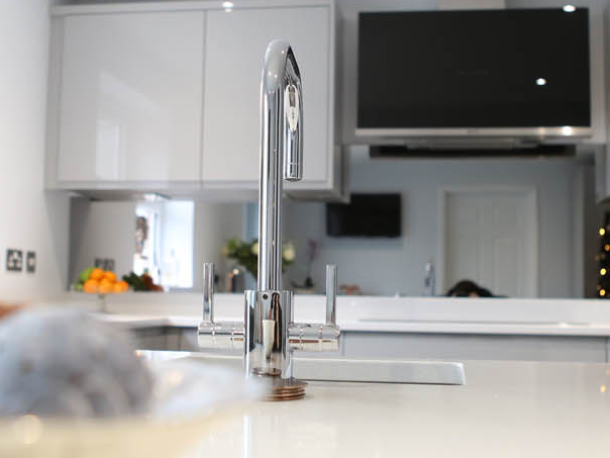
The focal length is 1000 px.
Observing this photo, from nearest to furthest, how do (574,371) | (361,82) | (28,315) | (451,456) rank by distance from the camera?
(28,315) < (451,456) < (574,371) < (361,82)

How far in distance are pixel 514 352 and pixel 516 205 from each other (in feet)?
3.42

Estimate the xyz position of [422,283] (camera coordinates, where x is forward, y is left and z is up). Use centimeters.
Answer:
(449, -52, -24)

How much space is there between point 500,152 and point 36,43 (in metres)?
2.13

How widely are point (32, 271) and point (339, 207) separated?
1407 mm

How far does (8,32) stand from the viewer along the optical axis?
4.15 metres

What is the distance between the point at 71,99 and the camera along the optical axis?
450 centimetres

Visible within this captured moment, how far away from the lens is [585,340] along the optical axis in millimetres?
3625

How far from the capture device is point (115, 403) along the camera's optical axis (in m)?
0.29

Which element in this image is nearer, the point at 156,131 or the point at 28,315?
the point at 28,315

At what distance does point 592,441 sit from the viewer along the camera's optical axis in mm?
830

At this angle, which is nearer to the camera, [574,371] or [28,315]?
[28,315]

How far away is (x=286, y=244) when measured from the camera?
14.2ft

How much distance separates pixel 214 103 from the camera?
4361 millimetres

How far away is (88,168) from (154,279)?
621 millimetres

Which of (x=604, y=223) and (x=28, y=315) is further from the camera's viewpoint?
(x=604, y=223)

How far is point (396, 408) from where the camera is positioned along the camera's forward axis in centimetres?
103

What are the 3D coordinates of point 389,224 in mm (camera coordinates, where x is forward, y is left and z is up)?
(4510, -376, 20)

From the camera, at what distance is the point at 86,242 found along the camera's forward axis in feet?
15.7

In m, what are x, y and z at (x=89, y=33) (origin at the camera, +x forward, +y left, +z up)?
(4.50, 0.99, 0.89)

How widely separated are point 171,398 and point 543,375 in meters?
1.25

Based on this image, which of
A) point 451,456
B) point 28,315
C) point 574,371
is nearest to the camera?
point 28,315

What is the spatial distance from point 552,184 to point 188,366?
430 cm
